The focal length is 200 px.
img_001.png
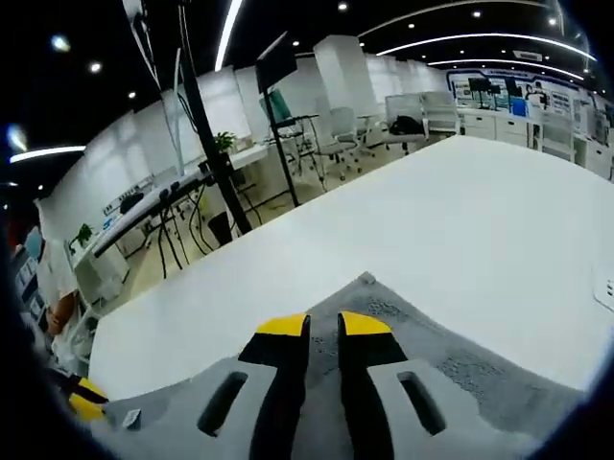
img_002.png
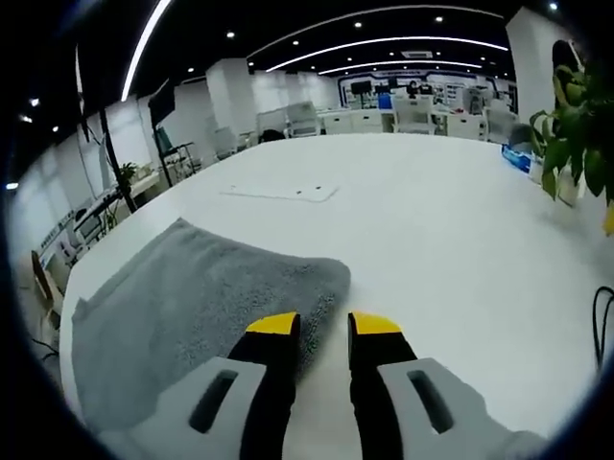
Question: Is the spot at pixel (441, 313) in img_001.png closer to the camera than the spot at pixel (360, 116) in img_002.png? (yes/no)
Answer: Yes

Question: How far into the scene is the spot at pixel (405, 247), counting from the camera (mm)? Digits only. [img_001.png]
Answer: 201

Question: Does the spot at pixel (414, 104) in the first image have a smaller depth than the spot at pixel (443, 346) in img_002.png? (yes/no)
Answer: No

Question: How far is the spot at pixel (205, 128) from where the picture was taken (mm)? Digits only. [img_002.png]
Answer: 4030

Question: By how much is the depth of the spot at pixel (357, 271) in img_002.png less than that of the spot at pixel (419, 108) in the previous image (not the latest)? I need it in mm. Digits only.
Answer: 1741

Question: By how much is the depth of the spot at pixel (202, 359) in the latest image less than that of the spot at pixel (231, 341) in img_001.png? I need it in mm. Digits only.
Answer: 36

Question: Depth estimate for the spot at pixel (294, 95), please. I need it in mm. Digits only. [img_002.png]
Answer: 5613

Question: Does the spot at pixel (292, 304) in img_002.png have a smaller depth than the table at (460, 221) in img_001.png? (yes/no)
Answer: Yes

